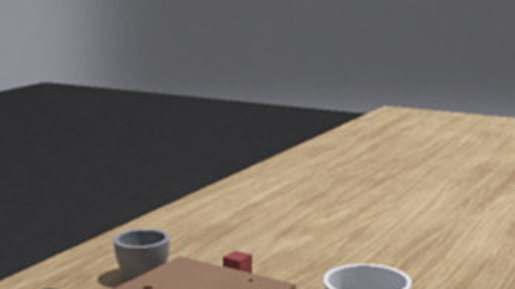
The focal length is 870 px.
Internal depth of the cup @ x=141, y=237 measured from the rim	1.3 inches
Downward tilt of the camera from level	14°
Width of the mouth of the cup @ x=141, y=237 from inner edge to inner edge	1.6 inches
